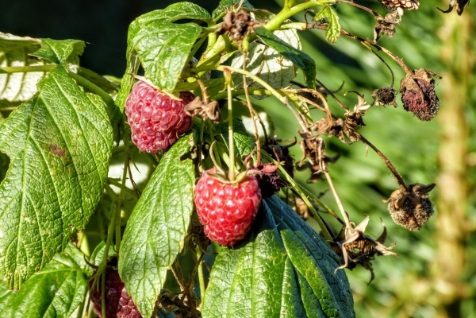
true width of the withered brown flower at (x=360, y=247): 2 centimeters
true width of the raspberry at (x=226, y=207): 2 centimeters
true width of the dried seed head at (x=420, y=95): 1 centimeter
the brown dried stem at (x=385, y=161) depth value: 30 centimeters
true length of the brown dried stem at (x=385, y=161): 3 centimeters
